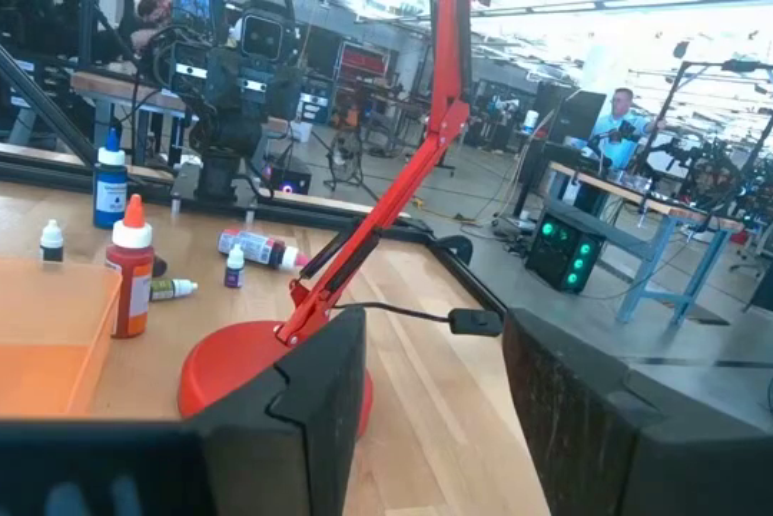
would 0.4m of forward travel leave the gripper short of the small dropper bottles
no
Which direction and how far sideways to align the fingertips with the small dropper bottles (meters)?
left 0.278m
